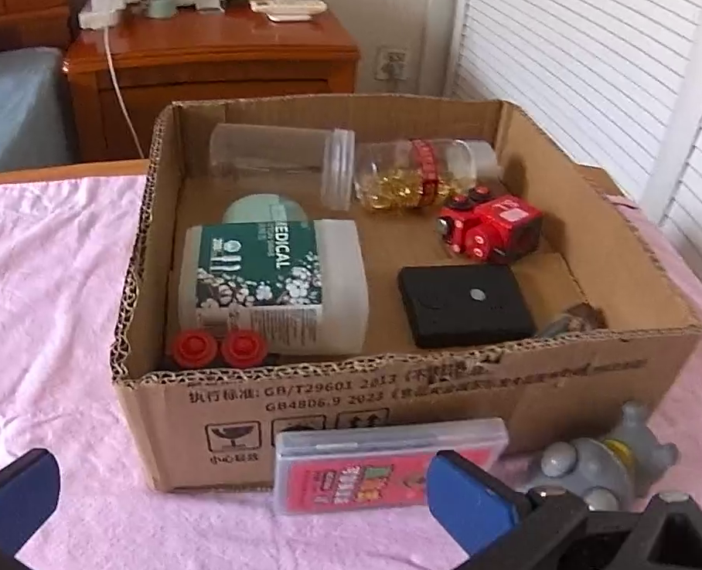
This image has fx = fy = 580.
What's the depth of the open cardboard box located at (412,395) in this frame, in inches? About 8.2 inches.
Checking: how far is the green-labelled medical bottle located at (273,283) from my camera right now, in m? About 0.249 meters.
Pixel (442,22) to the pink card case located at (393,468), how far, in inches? About 50.3 inches.
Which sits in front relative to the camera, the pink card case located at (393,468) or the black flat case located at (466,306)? The pink card case.
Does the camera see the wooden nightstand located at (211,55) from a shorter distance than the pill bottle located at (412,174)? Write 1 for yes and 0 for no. 0
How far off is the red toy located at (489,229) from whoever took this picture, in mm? About 330 millimeters.
